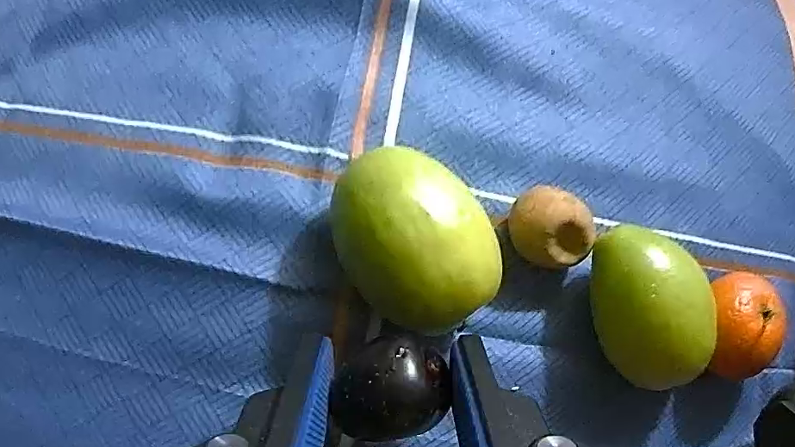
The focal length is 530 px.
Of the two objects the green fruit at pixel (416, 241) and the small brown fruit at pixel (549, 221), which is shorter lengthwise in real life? small brown fruit
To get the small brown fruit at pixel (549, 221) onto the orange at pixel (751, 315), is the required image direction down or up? down
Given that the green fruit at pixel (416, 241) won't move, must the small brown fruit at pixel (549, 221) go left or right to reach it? left
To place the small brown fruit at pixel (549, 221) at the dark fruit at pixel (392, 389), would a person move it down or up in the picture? down
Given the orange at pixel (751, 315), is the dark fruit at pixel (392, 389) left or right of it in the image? left
